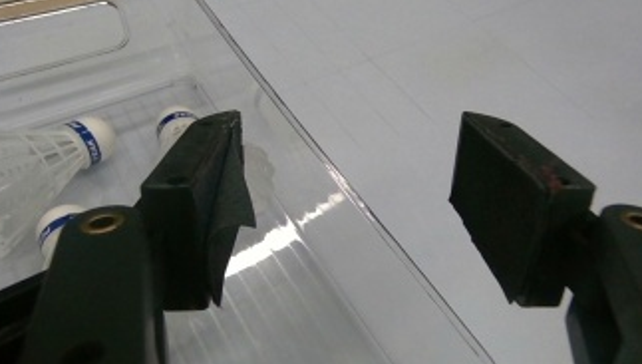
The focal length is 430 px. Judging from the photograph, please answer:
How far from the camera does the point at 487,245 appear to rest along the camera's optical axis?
98mm

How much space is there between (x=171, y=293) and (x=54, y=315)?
0.029 metres

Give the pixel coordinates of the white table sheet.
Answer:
[545, 24]

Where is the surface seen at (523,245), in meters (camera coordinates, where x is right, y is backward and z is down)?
(0.040, -0.085, 0.013)

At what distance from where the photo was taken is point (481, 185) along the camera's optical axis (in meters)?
0.099

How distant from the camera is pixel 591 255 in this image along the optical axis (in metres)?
0.076

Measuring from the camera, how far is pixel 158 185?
0.251 ft

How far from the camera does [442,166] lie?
369 millimetres

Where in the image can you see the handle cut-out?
(34, 38)

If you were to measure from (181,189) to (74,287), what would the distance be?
0.023m

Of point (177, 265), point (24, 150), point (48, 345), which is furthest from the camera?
point (24, 150)

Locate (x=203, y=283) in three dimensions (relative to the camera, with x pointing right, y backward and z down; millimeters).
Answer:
(-23, -84, 20)

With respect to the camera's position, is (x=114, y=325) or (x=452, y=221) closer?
(x=114, y=325)

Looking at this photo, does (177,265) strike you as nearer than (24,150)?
Yes

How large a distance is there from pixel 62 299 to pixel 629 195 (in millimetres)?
440

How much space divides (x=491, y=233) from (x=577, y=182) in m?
0.022

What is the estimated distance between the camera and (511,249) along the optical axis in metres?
0.089

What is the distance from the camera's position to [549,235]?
0.081 metres

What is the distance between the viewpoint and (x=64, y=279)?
0.062 m
